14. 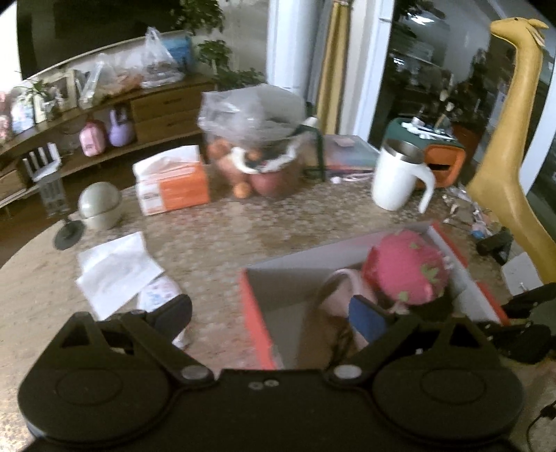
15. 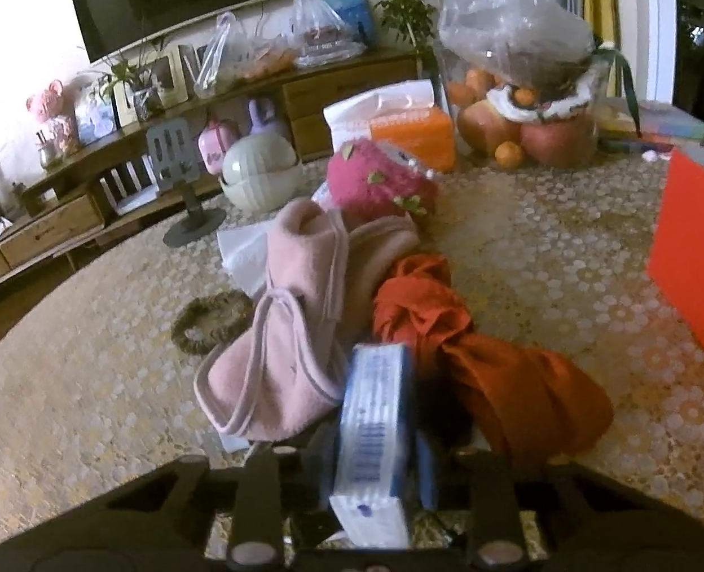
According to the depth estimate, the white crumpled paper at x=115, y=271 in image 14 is 0.342 metres from the camera.
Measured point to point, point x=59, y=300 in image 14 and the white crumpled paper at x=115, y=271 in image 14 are 0.119 metres apart.
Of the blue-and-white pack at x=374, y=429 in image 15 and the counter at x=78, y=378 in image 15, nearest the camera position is the blue-and-white pack.
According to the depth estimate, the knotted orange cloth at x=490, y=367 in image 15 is 0.151 metres from the camera.
